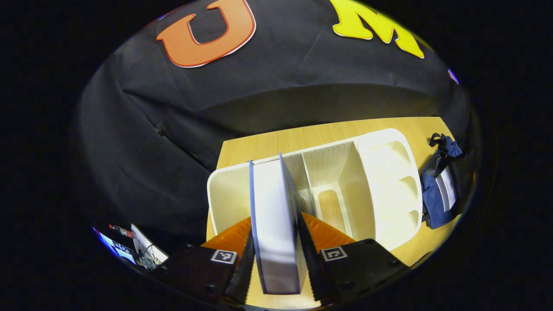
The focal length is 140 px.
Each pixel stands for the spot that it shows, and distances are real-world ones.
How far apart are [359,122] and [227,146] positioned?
1.686ft

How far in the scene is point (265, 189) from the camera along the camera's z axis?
12.8 centimetres

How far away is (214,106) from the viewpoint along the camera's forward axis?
37.5 centimetres

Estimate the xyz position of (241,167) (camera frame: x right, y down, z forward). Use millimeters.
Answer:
(-54, 18, 206)

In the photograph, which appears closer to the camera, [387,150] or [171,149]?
[387,150]

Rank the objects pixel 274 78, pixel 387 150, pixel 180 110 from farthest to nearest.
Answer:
pixel 180 110
pixel 274 78
pixel 387 150

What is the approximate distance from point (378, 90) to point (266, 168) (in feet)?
1.458

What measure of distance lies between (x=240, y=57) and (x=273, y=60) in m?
0.083

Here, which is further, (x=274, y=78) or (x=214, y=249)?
(x=274, y=78)

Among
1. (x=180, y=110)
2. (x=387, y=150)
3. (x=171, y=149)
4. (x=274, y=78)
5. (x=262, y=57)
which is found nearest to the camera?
(x=387, y=150)

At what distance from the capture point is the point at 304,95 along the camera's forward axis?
352mm

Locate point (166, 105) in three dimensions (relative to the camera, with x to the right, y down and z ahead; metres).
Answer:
(-0.385, -0.208, 0.328)

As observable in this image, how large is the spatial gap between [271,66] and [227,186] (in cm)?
33.3

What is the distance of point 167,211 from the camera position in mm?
484

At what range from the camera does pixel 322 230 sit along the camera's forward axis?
97 millimetres

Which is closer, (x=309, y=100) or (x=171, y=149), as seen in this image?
(x=309, y=100)

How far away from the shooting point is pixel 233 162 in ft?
1.541

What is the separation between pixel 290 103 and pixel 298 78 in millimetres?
98

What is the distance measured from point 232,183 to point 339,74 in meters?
0.401

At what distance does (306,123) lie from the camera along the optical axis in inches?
18.26

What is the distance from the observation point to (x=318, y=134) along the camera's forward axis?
1.434 feet

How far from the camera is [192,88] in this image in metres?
0.298

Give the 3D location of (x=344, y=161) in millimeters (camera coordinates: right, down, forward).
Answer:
(135, 10, 246)
